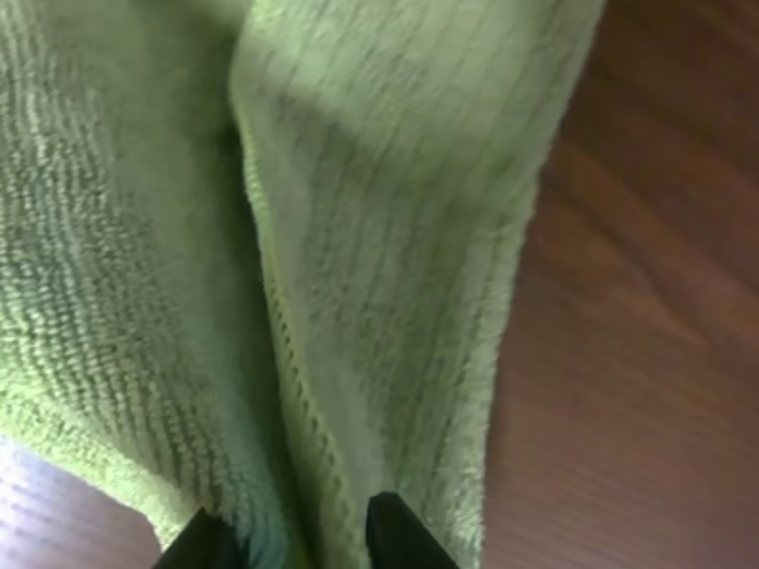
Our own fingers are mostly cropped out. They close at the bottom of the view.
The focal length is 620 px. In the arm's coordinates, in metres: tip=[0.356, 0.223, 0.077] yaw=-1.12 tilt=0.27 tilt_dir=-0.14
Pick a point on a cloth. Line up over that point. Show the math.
Cloth: at (259, 106)
Going straight down, the gripper lands at: (249, 377)
Offset right in the picture ≈ 0.000 m
Offset up in the picture ≈ 0.070 m
Picture right, in the arm's axes = (cos(yaw), sin(yaw)) = (cos(-1.12), sin(-1.12)) = (0.436, -0.900)
Picture up, in the arm's axes = (-sin(yaw), cos(yaw)) = (0.900, 0.436)
Move = offset right * picture right + offset up * picture up = 0.000 * (0.436, -0.900) + 0.070 * (0.900, 0.436) = (0.063, 0.031) m
Goal = tip + move = (0.356, 0.223) + (0.063, 0.031) = (0.419, 0.254) m
Distance to move = sqrt(0.063^2 + 0.031^2) = 0.070 m
Lined up already (within 0.02 m)? 0.070 >= 0.02, so no
